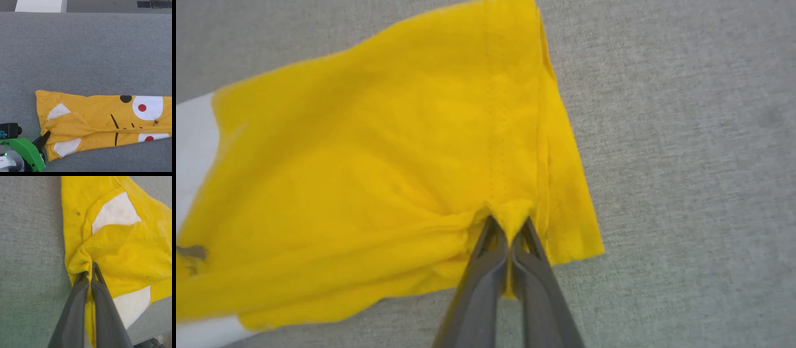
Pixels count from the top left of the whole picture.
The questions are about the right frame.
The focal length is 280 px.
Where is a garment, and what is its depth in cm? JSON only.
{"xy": [389, 173], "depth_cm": 11.7}
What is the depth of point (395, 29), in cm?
11.5
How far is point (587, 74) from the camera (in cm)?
11.2
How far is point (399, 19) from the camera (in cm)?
12.7
